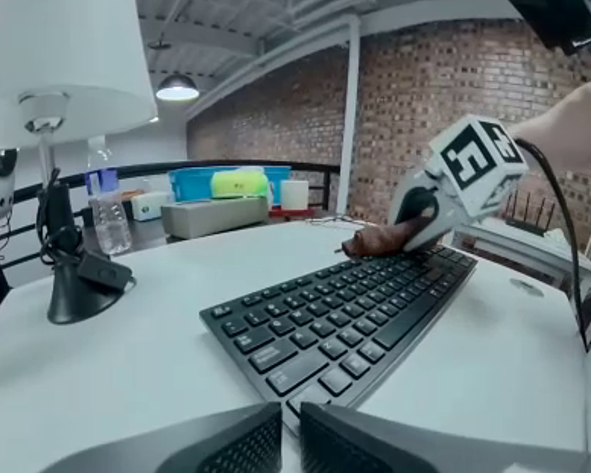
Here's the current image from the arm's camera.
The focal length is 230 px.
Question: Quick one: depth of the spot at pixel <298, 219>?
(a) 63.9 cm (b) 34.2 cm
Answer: a

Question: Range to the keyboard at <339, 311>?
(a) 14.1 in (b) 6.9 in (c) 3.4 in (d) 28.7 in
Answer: b

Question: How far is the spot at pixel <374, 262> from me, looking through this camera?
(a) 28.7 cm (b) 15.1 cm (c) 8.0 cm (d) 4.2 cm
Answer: a

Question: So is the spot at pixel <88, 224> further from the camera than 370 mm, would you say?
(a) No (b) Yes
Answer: b

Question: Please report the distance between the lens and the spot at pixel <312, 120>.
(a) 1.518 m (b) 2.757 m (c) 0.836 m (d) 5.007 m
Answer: b

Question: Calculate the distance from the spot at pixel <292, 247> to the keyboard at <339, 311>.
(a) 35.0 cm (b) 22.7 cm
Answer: b

